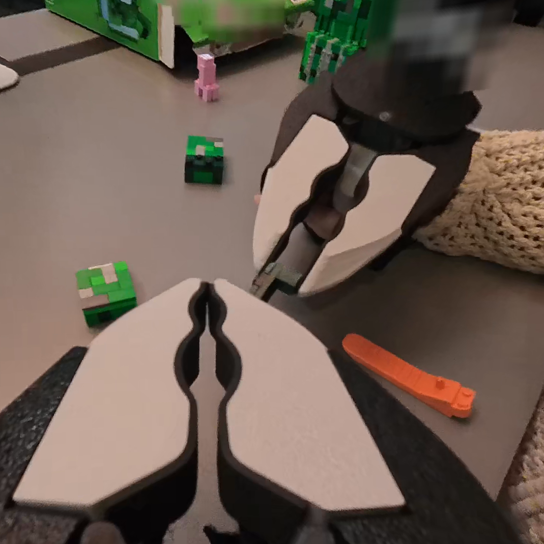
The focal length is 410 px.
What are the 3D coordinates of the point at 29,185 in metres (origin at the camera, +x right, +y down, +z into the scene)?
(-0.201, -0.071, 0.317)

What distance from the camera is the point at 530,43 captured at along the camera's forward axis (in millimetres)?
733

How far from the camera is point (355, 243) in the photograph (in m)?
0.197

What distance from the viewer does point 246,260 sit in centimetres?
29.6

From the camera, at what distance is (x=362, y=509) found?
6.3cm

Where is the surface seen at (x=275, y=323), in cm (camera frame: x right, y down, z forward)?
(0.0, 1.4, 10.6)

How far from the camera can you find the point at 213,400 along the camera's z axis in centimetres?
21.4

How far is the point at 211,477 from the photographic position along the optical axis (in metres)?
0.185

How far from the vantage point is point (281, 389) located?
8.5cm

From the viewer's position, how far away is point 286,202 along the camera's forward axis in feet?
0.672

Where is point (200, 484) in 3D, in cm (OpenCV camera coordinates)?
(-3.4, 10.1, 18.2)

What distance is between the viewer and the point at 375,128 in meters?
0.233

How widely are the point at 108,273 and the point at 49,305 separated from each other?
0.043m
